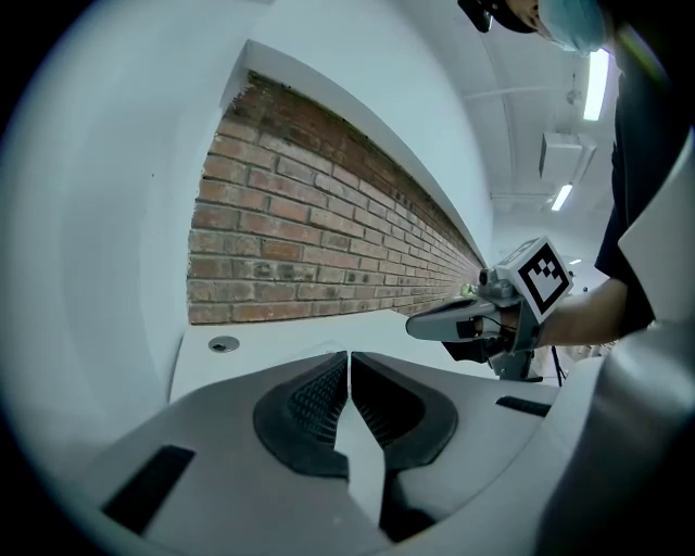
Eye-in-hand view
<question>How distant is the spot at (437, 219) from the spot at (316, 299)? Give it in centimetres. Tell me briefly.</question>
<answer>I'd say 107.3cm.</answer>
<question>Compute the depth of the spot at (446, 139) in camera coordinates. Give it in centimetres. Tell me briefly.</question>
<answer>It's about 73.7cm away.</answer>
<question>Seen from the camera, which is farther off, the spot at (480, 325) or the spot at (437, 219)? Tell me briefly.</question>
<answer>The spot at (437, 219), by depth.</answer>
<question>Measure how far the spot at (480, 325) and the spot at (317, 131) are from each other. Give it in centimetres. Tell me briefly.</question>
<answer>Just about 63.5cm.</answer>
